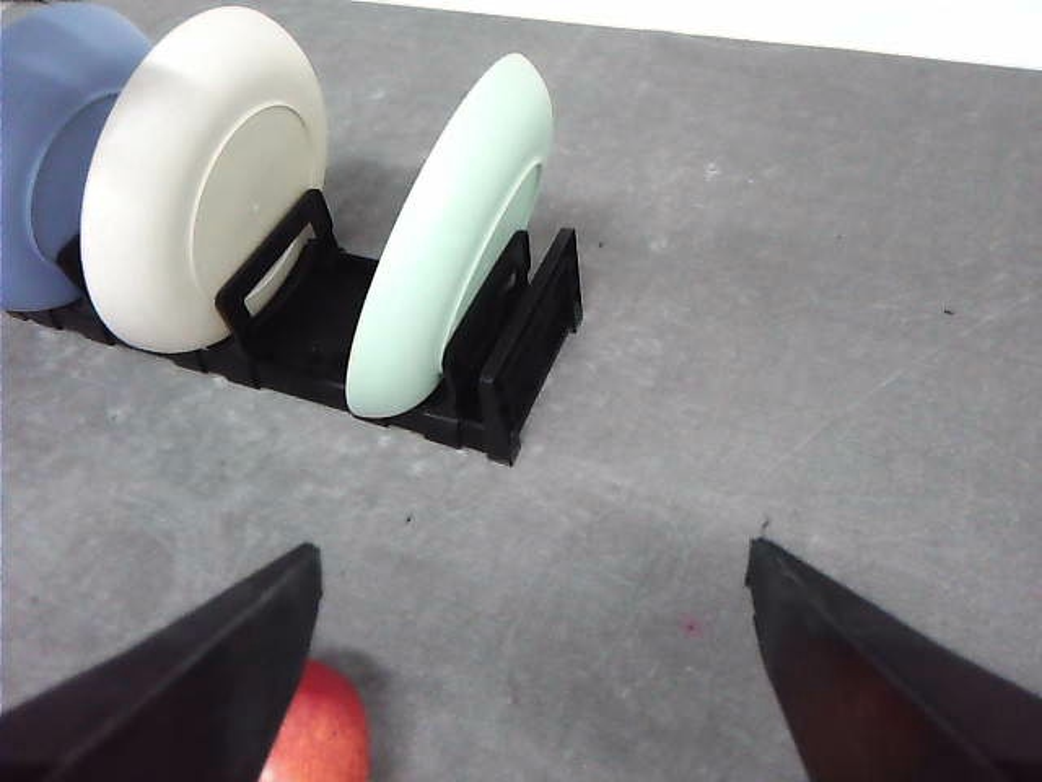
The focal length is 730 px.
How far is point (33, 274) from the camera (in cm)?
45.1
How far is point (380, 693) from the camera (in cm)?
35.4
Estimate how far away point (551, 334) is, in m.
0.45
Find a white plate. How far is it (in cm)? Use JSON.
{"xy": [212, 145], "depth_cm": 37.4}
